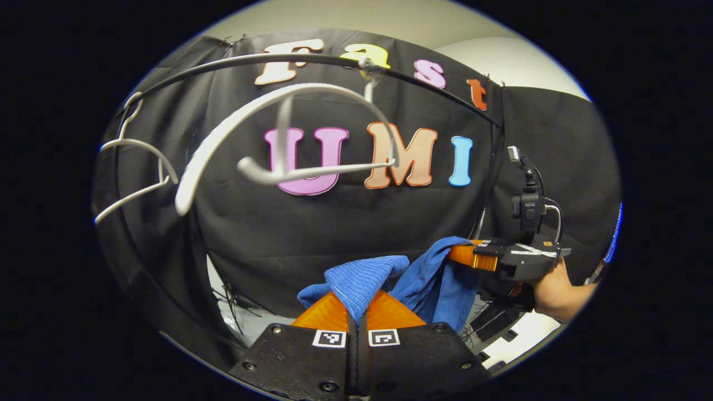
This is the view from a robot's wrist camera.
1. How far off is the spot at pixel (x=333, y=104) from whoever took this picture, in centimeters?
54.9 cm
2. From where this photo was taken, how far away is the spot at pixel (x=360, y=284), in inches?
4.4 in
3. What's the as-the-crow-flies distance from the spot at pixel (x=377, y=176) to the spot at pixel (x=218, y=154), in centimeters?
60.6 cm
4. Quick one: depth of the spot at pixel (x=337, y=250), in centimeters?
69.8 cm
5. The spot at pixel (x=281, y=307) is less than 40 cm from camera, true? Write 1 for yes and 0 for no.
0
